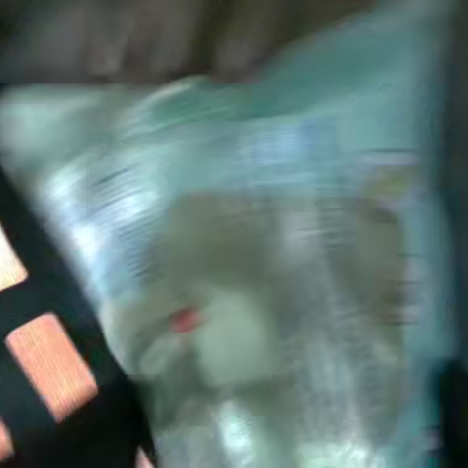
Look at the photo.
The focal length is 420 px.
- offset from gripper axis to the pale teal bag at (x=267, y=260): left by 6 millimeters; up by 24 millimeters
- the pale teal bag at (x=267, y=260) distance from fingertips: 29 millimeters
